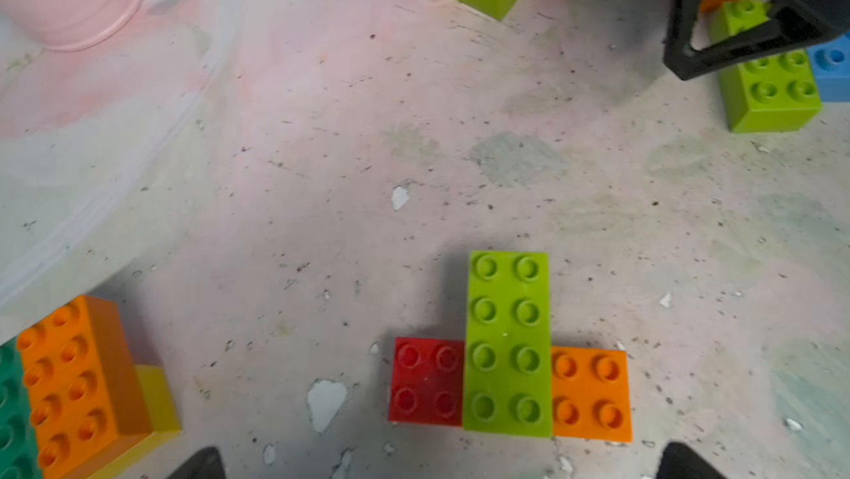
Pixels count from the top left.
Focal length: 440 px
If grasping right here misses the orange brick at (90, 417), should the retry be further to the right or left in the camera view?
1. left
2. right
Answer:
1.
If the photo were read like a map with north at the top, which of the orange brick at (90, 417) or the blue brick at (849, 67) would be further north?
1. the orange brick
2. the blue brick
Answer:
2.
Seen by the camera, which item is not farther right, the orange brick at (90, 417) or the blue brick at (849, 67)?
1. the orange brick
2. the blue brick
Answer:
1.
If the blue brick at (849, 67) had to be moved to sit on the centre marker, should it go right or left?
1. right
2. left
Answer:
2.
